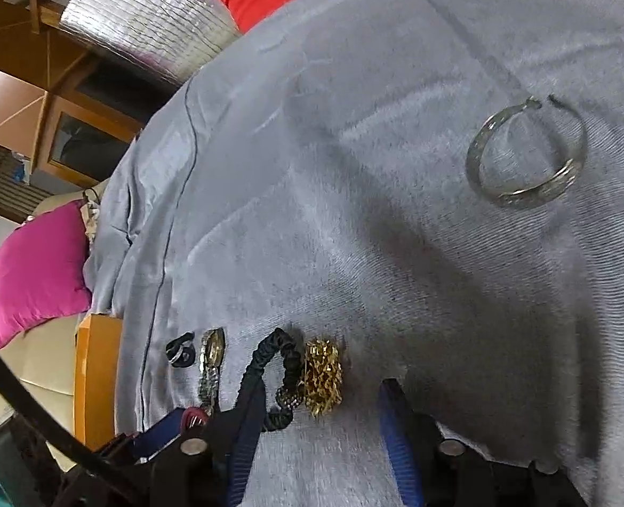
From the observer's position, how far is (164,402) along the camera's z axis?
0.883 feet

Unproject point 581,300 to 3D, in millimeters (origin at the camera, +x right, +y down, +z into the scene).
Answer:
(95, 13, 86)

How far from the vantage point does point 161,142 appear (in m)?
0.602

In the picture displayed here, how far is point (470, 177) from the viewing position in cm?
14.0

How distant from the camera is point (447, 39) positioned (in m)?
0.190

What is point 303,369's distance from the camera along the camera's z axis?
0.157m

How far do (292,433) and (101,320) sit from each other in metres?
0.351

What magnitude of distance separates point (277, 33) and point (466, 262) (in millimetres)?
574

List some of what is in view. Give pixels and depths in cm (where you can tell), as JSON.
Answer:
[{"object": "pink cushion", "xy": [38, 270], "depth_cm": 63.8}, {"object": "bangle", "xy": [527, 154]}, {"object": "gold ornament", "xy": [325, 376], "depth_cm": 14.5}]

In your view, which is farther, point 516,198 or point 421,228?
point 421,228

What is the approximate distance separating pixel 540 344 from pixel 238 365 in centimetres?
17.9

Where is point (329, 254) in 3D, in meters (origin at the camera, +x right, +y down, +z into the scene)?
(0.010, 0.000, 0.183)

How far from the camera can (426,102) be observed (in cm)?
17.9

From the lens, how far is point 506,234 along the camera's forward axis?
0.384 feet

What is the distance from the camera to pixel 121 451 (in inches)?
7.46

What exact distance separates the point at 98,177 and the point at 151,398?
1.091 meters

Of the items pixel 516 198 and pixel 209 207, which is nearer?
pixel 516 198

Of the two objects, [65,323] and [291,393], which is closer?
[291,393]
